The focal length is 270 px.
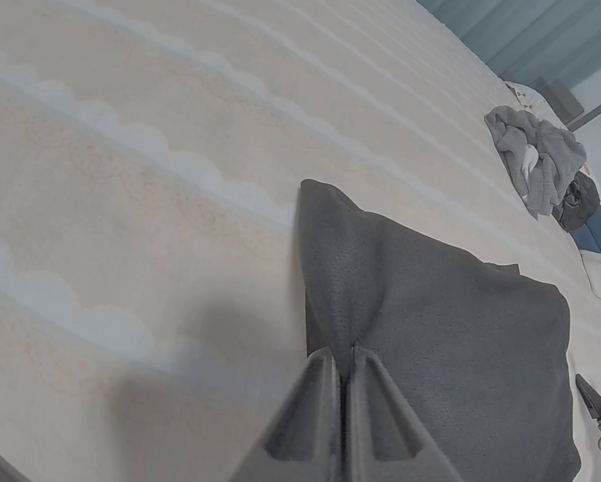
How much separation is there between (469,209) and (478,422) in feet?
0.60

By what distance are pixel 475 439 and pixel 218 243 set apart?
18.4 centimetres

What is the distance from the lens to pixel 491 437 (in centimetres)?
13.2

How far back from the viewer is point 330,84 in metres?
0.20

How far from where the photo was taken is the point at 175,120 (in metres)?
0.13

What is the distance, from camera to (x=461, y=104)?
0.36 m

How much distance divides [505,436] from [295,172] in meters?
0.23

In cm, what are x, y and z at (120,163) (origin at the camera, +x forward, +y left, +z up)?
(10.8, 8.0, 3.2)

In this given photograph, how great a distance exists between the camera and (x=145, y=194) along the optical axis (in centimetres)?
10.9

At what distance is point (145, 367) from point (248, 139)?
116 mm

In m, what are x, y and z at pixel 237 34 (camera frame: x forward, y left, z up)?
(0.173, 0.052, 0.153)

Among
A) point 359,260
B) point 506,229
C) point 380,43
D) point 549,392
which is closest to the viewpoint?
point 359,260

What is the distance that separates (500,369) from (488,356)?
18mm

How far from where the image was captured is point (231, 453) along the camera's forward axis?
87mm

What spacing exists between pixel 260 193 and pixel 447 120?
11.36 inches

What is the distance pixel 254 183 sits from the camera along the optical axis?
0.444 feet

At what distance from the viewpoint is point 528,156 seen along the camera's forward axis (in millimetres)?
333

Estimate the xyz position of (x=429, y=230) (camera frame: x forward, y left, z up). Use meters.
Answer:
(0.185, -0.093, 0.007)

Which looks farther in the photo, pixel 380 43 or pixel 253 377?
pixel 380 43

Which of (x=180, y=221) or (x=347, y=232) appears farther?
(x=347, y=232)

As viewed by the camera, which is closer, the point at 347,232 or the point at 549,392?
the point at 347,232

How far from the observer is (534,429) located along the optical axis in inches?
5.87

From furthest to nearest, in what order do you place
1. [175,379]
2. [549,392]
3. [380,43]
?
1. [380,43]
2. [549,392]
3. [175,379]
